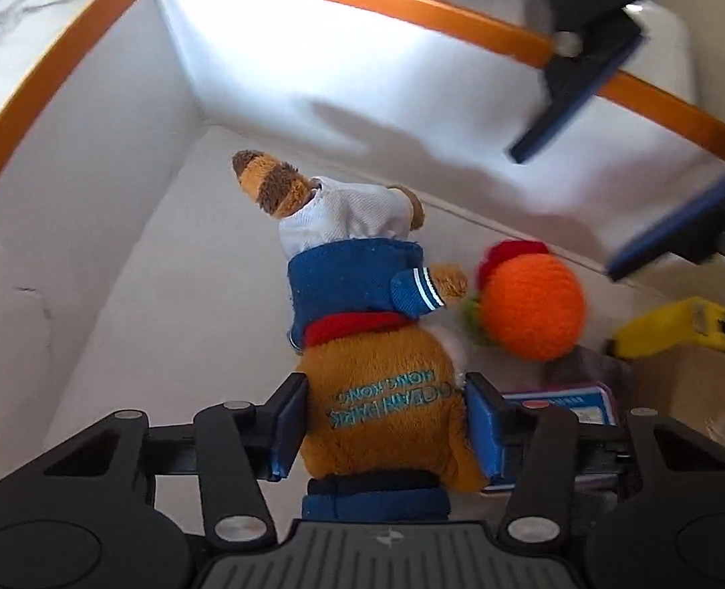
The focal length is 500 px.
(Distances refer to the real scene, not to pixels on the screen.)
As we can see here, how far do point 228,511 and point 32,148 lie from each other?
5.58 inches

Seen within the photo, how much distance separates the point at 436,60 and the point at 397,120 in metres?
0.036

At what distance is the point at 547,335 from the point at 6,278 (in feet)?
0.657

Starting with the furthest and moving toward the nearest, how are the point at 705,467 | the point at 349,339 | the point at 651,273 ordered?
the point at 651,273 → the point at 349,339 → the point at 705,467

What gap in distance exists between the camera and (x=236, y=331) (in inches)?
7.81

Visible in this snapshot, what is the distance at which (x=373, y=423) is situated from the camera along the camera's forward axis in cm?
12.2

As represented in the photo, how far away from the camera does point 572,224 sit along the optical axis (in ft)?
0.634

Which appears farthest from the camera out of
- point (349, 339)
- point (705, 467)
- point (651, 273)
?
point (651, 273)

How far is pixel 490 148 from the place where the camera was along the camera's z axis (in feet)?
0.574

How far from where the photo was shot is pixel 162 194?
21.5 cm

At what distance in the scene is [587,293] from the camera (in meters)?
0.205

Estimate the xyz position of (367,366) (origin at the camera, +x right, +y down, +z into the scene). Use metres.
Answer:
(0.001, 0.019, 0.129)

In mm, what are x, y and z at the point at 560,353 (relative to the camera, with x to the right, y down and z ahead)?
(76, 24, 179)

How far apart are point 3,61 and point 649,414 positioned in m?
0.362

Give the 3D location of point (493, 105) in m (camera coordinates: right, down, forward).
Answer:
(0.044, -0.064, 0.154)

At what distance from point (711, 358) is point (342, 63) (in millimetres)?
171

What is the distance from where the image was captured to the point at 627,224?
0.177 m

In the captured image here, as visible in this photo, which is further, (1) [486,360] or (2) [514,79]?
(1) [486,360]

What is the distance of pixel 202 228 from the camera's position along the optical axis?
0.695 ft

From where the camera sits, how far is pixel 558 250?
212 millimetres

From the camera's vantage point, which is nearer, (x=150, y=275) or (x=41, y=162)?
(x=41, y=162)

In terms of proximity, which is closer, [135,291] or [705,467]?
[705,467]
